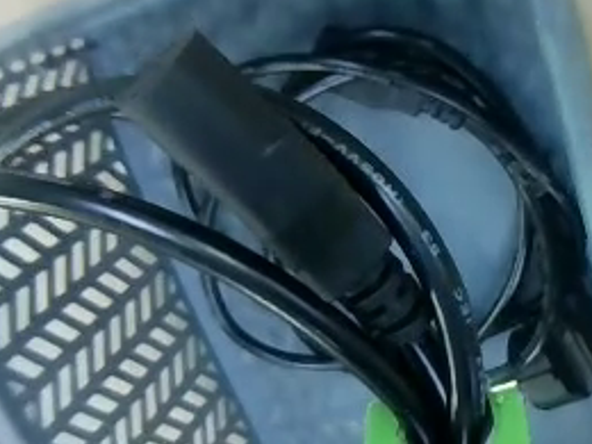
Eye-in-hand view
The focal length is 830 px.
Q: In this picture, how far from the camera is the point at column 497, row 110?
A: approx. 29.1 centimetres
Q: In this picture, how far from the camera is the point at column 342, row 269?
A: approx. 12.7 centimetres
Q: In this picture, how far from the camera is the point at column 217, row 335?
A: approx. 40.1 centimetres
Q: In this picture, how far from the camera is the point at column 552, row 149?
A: approx. 29.6 centimetres
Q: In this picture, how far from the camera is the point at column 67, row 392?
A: approx. 31.8 centimetres
